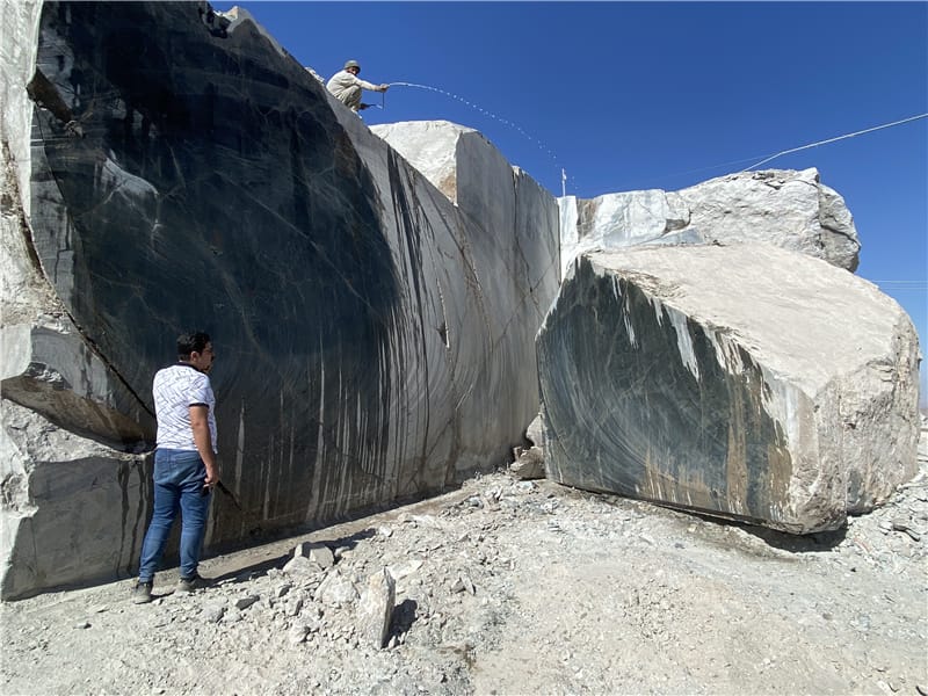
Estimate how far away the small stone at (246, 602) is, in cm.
179.0
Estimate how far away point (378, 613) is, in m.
1.689
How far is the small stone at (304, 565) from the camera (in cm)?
212.1
